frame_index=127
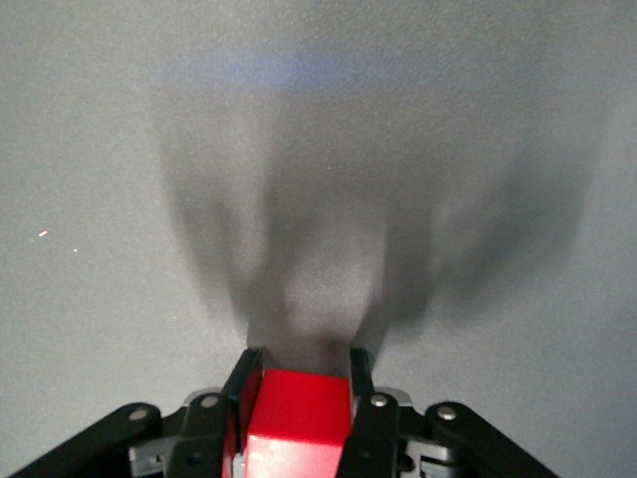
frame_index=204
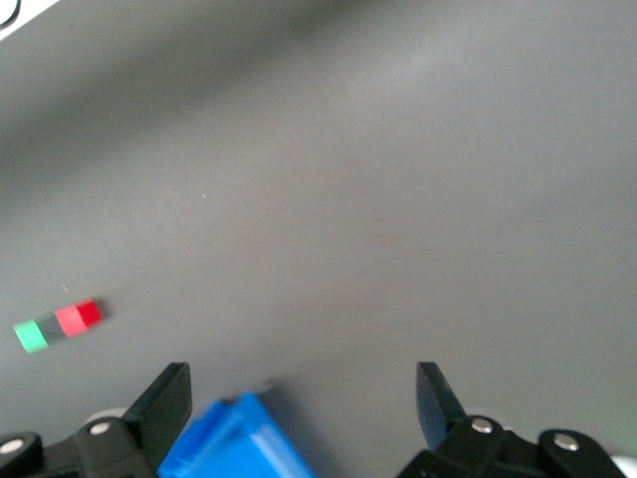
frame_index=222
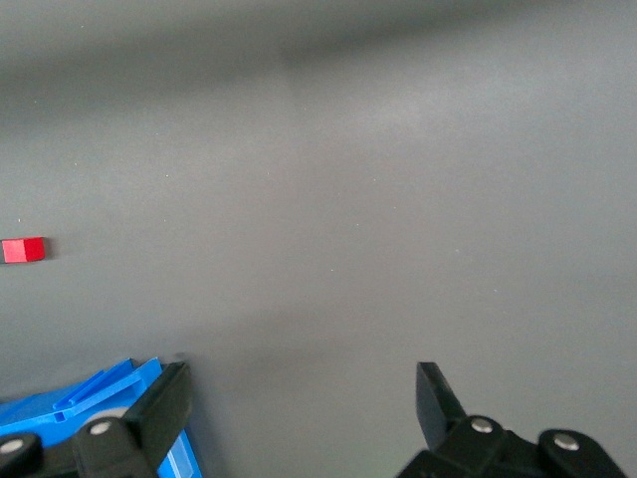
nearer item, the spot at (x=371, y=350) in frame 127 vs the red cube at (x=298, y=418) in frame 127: red cube at (x=298, y=418) in frame 127
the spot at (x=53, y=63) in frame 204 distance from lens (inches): 20.0
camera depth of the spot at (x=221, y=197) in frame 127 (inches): 5.2
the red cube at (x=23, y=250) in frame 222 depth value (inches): 23.4
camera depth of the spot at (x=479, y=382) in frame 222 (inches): 24.3
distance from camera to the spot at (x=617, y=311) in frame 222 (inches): 23.1
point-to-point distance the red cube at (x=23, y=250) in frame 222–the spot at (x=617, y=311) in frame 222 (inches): 36.4
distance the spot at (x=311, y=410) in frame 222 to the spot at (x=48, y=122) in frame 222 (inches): 24.4
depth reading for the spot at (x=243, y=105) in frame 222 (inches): 22.4
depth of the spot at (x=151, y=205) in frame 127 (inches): 5.2
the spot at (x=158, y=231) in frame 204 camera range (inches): 21.5
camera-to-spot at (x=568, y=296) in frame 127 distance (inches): 5.5
